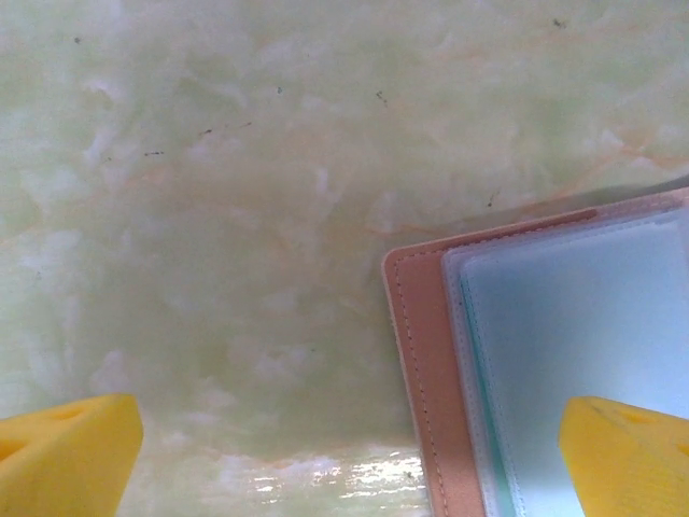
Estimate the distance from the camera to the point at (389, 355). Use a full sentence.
Measured from the camera, the point at (389, 355) is 4.7 in away.

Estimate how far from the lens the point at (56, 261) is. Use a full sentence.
The point at (56, 261) has a depth from the camera of 4.9 in.

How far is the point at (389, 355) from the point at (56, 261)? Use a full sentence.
The distance from the point at (389, 355) to the point at (56, 261) is 4.0 in.

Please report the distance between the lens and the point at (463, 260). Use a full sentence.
Relative to the camera, the point at (463, 260) sits at a depth of 4.6 in.

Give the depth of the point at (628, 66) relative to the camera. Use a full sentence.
The picture puts the point at (628, 66) at a depth of 4.6 in.

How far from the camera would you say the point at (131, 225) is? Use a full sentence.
Measured from the camera, the point at (131, 225) is 4.8 in away.

